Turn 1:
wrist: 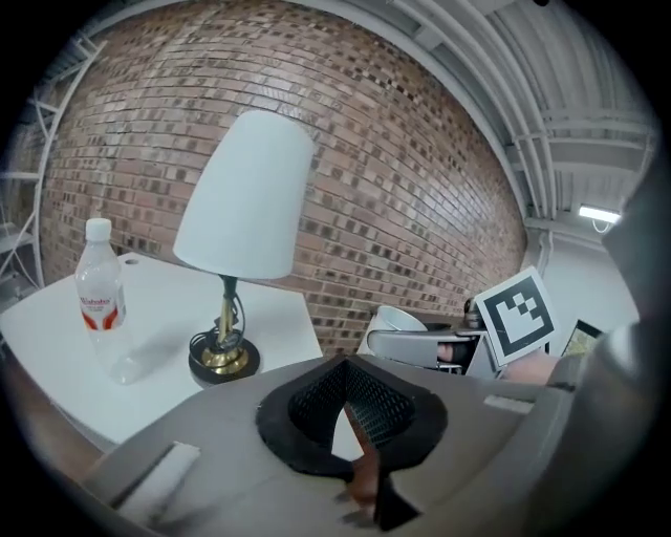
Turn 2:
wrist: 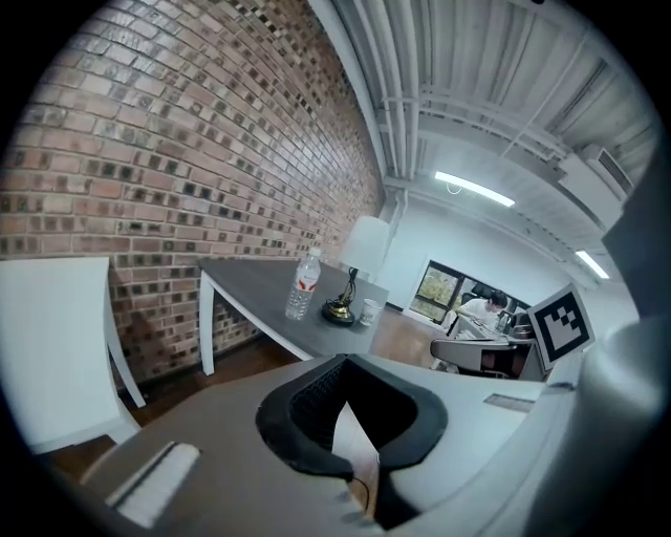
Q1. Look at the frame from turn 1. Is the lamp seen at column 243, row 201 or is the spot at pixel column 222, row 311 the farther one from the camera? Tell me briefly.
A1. It's the spot at pixel column 222, row 311.

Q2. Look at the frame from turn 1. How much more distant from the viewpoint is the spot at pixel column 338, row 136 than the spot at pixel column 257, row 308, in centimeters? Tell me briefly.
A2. By about 8.0 cm.

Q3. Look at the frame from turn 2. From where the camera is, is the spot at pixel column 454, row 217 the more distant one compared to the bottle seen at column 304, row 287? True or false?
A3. True.

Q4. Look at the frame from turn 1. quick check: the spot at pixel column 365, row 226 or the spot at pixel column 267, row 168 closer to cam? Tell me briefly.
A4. Pretty sure it's the spot at pixel column 267, row 168.

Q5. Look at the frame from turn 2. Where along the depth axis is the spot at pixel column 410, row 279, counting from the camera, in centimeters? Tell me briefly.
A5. The spot at pixel column 410, row 279 sits about 319.1 cm away.

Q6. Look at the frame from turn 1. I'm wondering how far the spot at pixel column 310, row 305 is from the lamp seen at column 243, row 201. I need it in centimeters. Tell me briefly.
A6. It comes to 63.5 cm.

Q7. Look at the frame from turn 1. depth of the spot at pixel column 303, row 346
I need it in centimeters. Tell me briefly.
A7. I'd estimate 36.9 cm.

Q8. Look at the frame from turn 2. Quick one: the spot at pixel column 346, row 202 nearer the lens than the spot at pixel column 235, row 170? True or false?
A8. False.

